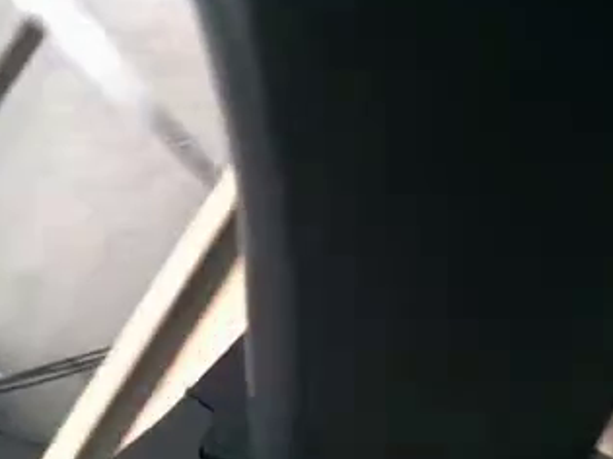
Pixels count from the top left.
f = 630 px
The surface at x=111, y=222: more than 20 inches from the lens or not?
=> Yes
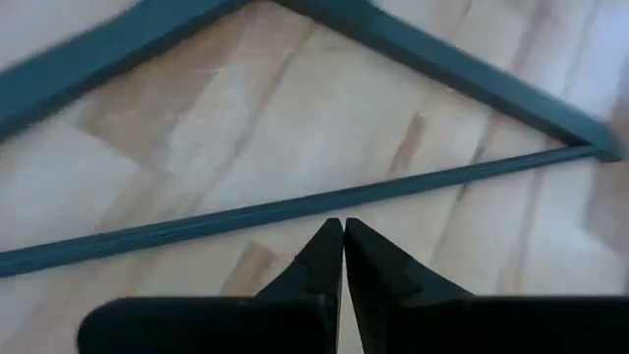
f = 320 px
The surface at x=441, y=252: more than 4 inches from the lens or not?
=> Yes
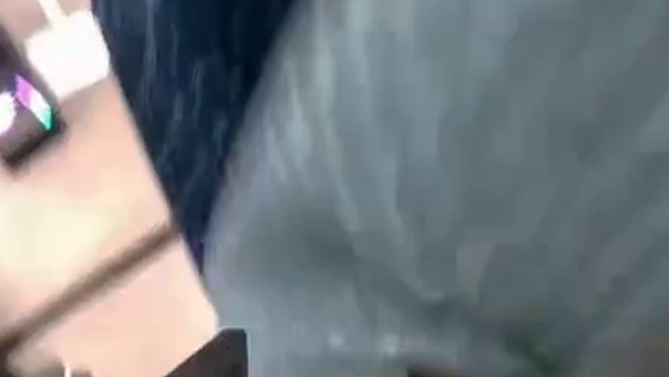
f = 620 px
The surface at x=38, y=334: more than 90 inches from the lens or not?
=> No
